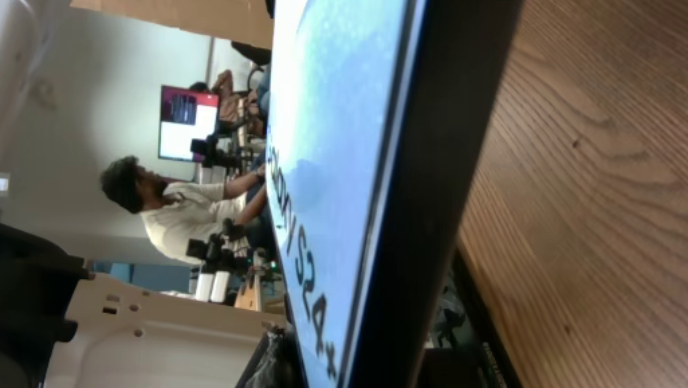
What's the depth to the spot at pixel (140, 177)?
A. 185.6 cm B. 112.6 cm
A
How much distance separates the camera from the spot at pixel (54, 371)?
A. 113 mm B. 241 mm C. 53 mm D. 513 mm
B
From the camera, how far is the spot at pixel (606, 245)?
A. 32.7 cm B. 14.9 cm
A
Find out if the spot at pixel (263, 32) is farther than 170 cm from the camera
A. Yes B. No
B
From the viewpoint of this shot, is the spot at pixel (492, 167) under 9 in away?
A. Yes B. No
B
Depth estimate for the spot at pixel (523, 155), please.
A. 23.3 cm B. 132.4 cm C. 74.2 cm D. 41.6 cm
D
